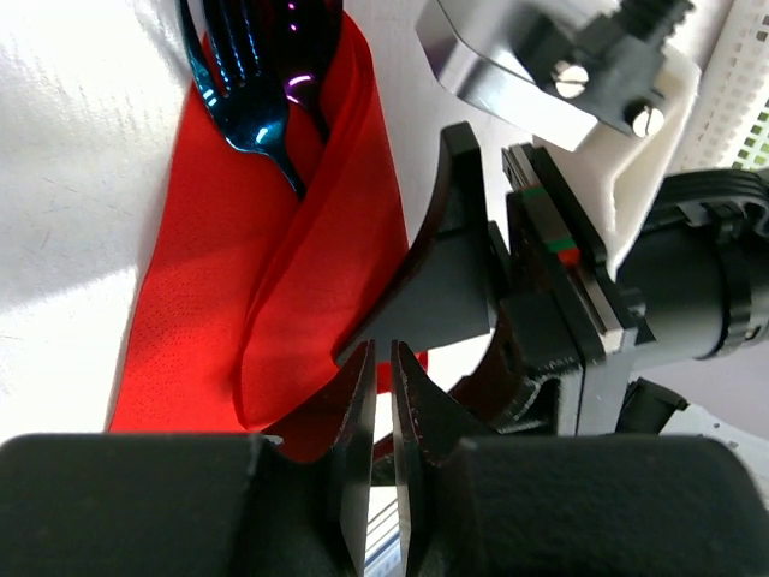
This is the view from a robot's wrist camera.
If the jaws kept going straight ahead, would they pass within 5 cm of the purple spoon at <300, 29>?
Answer: No
Do I correct left or right to get aligned with the napkin at <260, 281>?
Answer: left
find the forward offset of the napkin at <260, 281> from the fingertips along the gripper's pointing direction
(in cm) Digits only.
Answer: 4.0
What depth does the camera see the purple spoon at <300, 29> at? (in cm) Digits only.
Answer: 13.6
Would the gripper still be short of the fork at <249, 111> after advancing 2.5 cm in the direction it points?
Answer: Yes
Is the fork at <249, 111> located at the right of the gripper, in this picture?
Answer: No
